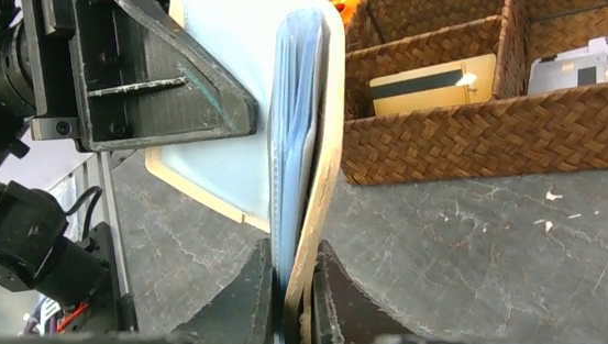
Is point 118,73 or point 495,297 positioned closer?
point 118,73

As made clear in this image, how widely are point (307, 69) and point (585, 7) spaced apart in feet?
1.425

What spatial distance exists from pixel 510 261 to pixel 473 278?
27 mm

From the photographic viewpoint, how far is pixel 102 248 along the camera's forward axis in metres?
0.569

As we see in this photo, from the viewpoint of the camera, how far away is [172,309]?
0.454m

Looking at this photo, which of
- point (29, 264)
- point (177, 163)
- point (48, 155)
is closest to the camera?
point (177, 163)

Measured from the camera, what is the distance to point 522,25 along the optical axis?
16.80 inches

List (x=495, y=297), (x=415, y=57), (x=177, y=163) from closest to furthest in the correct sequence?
(x=177, y=163) < (x=495, y=297) < (x=415, y=57)

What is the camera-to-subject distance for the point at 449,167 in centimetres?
37.8

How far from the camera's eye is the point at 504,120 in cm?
32.1

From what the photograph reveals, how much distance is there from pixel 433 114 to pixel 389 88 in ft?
0.355

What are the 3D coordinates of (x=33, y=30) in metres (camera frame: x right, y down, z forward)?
(-0.113, -0.059, 0.199)

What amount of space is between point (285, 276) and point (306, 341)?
0.053 ft

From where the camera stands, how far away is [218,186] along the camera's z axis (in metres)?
0.190

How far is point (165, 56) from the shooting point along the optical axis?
0.189m

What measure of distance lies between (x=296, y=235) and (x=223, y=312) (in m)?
0.025

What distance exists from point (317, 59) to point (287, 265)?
0.046 metres

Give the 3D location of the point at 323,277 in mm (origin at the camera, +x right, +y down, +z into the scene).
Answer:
(4, 24, 108)

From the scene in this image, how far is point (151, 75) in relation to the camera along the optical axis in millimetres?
195

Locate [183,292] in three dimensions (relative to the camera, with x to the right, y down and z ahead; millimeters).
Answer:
(-119, 119, 462)

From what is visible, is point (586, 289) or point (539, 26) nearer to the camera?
point (586, 289)

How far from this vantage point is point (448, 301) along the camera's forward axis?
1.063 ft

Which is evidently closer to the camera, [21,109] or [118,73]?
[118,73]
